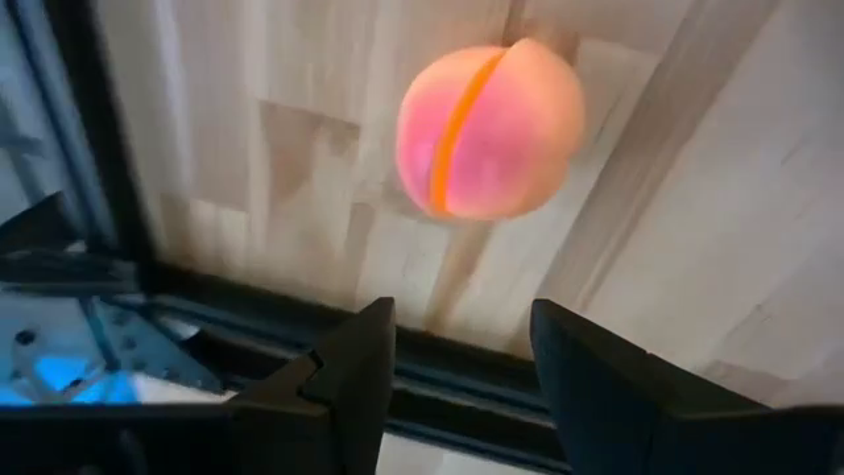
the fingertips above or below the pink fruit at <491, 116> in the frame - below
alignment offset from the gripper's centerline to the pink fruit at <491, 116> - 0.007 m to the right, then 0.048 m up
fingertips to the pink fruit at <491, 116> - 0.052 m
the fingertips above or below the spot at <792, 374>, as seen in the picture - above
